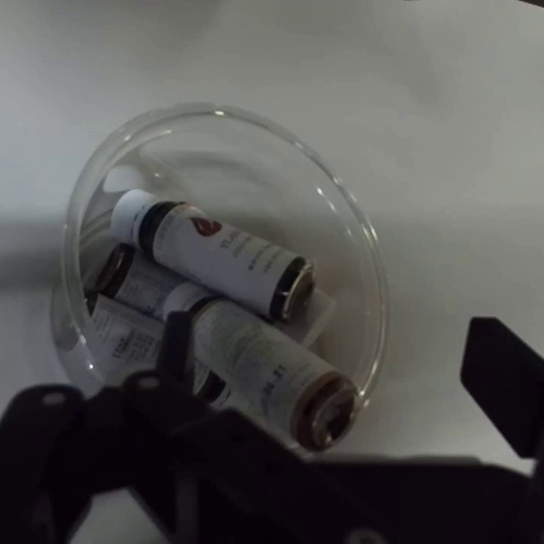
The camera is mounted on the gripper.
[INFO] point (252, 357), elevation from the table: 6.8 cm
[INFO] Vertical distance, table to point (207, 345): 5.3 cm
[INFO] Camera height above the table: 21.5 cm
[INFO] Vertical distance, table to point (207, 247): 5.6 cm
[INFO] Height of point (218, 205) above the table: 0.0 cm
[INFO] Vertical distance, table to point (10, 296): 0.0 cm
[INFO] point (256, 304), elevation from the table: 6.0 cm
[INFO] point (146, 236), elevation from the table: 3.8 cm
